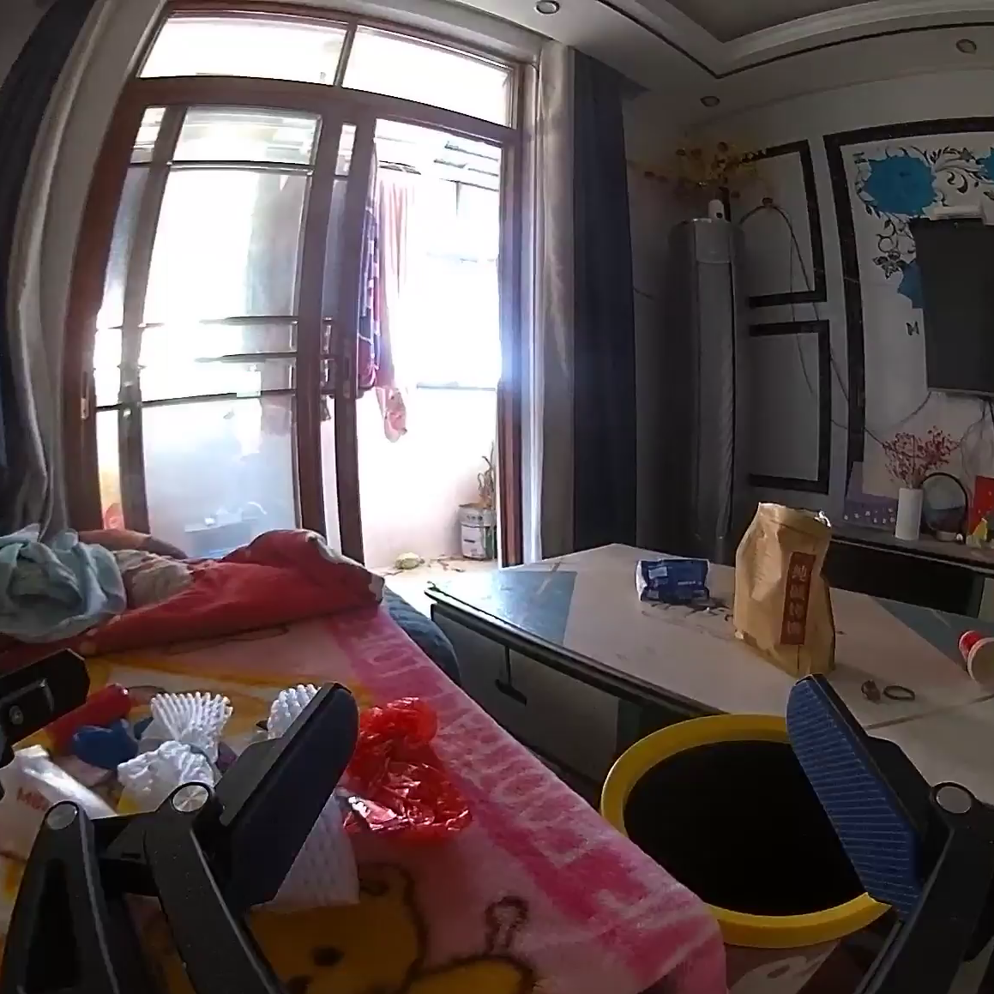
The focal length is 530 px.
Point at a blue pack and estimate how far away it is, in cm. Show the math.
Pixel: (672, 577)
Opposite edges: (636, 581), (706, 581)
Span in the image = 706 - 636 = 70 px
Actual span ≈ 15.4 cm
Depth = focal length · actual span / span in the image = 530 · 15.4 / 70 = 116.6 cm
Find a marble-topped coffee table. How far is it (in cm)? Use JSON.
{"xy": [652, 653], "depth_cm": 87.1}
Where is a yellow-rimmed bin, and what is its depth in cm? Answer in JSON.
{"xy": [790, 924], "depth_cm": 24.1}
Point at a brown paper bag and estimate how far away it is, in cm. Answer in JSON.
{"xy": [784, 601], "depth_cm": 75.1}
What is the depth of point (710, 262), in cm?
208.1
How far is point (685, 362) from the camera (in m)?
2.248
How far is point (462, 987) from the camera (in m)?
0.168
